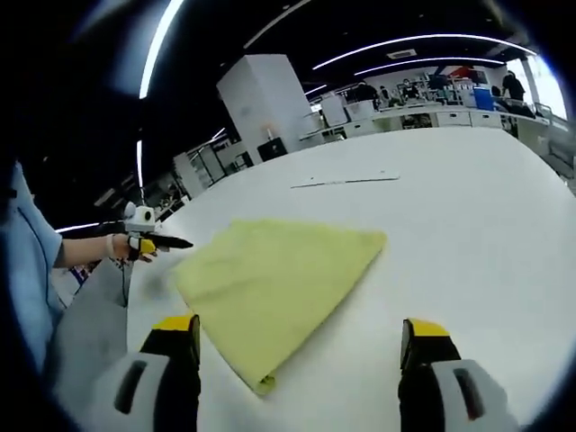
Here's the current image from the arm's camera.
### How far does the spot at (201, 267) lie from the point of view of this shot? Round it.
approx. 0.3 m

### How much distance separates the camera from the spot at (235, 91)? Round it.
approx. 2.4 m

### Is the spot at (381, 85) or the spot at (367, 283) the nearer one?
the spot at (367, 283)

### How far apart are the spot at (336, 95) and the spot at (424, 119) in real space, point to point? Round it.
approx. 2.9 m

